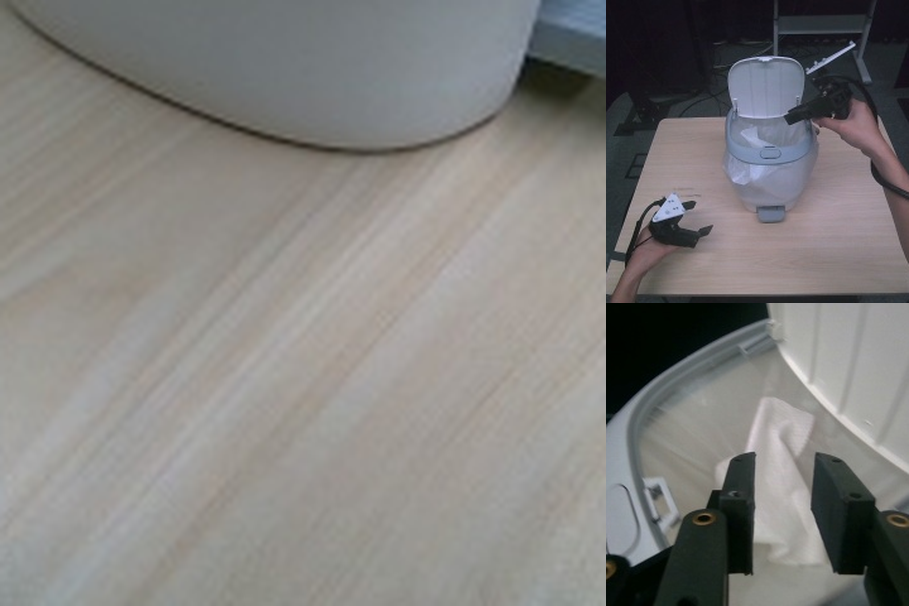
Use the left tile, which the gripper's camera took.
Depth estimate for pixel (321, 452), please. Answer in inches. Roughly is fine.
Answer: 7 in
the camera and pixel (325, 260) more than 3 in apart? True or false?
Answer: true
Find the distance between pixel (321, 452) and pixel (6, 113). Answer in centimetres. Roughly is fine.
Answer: 13 cm
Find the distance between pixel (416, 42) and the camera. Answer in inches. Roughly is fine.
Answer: 8 in
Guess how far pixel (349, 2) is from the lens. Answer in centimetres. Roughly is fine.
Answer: 18 cm
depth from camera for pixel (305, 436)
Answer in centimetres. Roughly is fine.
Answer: 17 cm
